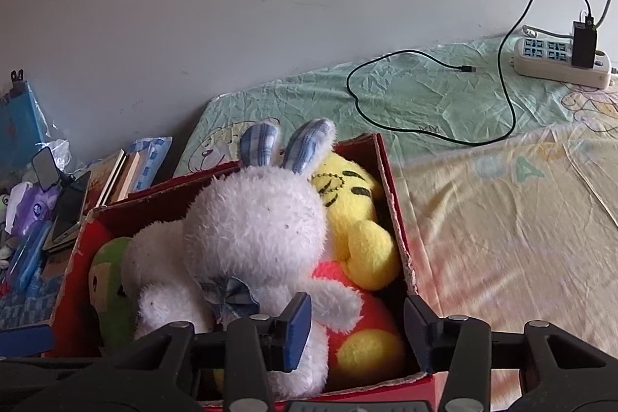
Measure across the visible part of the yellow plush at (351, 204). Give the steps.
Real size: about 9.2 cm
Endpoints: (337, 154), (377, 290)
Apparent size = sqrt((377 - 337)^2 + (290 - 154)^2) = 142 px
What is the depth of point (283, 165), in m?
0.213
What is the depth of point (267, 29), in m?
0.600
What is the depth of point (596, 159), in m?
0.381
